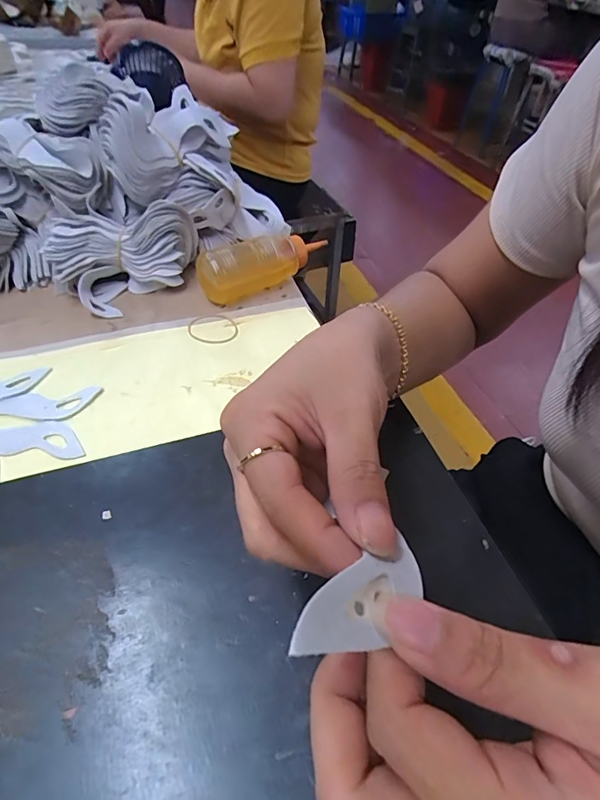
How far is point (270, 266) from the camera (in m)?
0.445
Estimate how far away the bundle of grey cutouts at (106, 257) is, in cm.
44.9
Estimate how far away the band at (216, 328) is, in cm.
43.0
